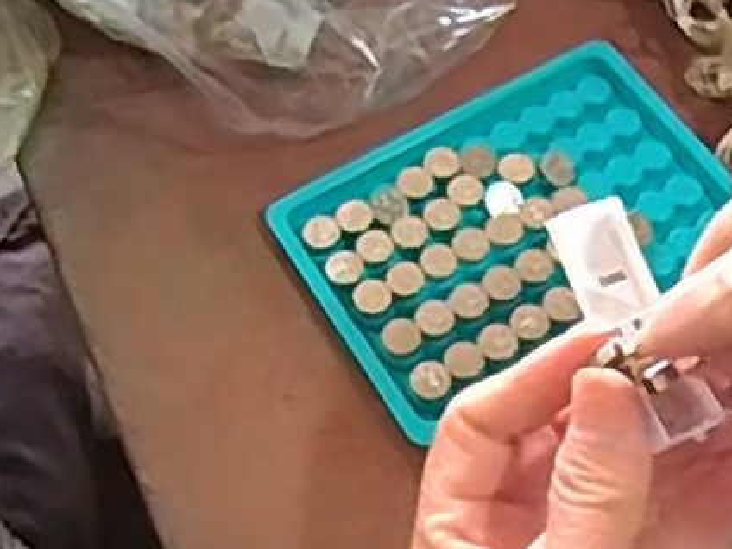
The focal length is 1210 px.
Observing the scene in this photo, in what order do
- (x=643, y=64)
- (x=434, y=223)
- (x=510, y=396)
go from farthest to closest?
1. (x=643, y=64)
2. (x=434, y=223)
3. (x=510, y=396)

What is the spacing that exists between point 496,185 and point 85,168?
13.6 cm

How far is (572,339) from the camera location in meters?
0.26

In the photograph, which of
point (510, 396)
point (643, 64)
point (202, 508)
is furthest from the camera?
point (643, 64)

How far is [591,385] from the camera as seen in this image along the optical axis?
0.836ft

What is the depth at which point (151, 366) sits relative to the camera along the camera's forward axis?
366 millimetres

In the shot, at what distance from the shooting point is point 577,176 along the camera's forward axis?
1.260 feet

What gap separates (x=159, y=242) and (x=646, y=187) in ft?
0.51

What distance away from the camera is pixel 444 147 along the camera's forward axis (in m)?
0.39

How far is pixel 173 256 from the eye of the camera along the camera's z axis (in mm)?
387

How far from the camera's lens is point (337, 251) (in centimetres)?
37.1

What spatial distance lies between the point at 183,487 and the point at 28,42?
17.3 centimetres

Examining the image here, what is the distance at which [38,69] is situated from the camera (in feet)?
1.37

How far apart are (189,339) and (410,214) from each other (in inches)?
3.06

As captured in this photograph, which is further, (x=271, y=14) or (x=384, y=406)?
(x=271, y=14)

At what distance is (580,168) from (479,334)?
0.237 feet

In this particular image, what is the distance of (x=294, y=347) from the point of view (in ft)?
1.20

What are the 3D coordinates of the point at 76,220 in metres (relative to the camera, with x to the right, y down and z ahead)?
(-0.094, -0.018, 0.396)

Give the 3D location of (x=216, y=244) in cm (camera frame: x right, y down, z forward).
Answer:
(-4.7, -1.0, 38.7)

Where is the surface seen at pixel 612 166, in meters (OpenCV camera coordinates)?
(0.079, -0.035, 0.388)

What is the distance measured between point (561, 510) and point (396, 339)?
0.11 metres

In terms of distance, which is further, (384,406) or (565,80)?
(565,80)
